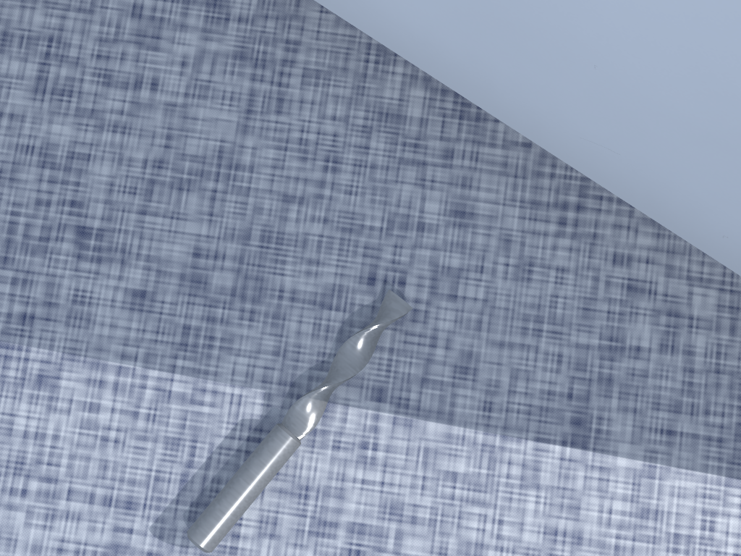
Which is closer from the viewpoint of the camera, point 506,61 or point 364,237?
point 506,61

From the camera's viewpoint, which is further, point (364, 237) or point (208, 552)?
point (364, 237)

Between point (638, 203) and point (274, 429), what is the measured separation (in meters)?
0.12

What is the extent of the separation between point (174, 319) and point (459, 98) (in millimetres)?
108

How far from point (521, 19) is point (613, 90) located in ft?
0.09

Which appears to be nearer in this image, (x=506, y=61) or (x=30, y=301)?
(x=506, y=61)

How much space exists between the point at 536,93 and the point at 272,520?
0.14 m

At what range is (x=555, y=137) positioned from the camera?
0.29 m

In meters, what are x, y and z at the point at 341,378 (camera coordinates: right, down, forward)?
(-0.008, 0.029, 0.289)

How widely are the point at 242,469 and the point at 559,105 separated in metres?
0.13

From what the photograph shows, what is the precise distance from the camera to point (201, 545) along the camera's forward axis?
0.923ft

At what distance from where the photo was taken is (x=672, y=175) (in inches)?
10.57

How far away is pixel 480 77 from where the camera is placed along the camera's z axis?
28.9cm

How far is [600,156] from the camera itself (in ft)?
0.94

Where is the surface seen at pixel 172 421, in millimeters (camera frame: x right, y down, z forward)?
(-57, 41, 295)

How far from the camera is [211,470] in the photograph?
11.55 inches

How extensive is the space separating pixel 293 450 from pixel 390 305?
49mm

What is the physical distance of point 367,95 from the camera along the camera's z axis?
0.31 m

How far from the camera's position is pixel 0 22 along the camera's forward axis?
1.030ft

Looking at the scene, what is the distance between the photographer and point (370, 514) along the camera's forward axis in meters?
0.29

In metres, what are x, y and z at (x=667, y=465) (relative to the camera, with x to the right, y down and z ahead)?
(0.085, 0.054, 0.294)
